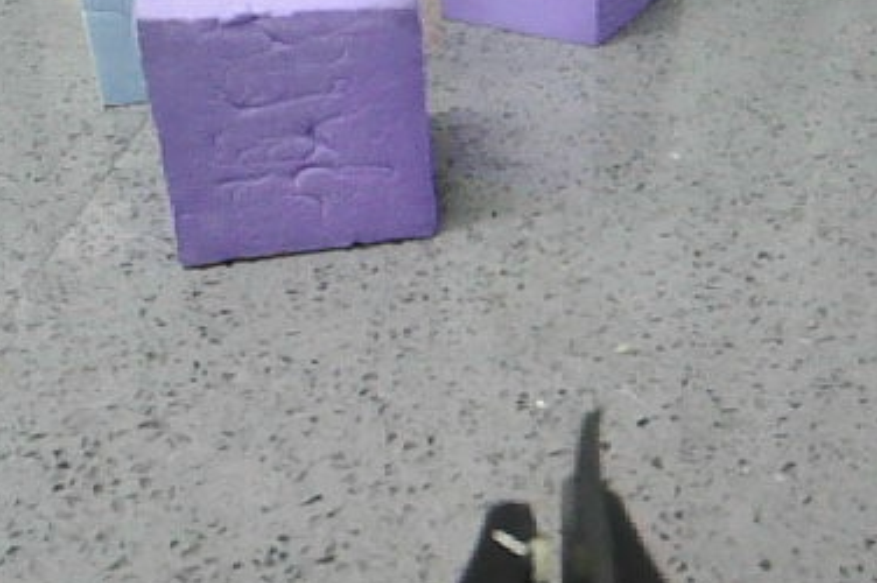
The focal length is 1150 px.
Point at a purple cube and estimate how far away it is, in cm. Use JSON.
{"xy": [281, 47], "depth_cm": 24.1}
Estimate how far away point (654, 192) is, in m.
0.292
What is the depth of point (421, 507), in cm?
20.0
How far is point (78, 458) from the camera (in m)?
0.211
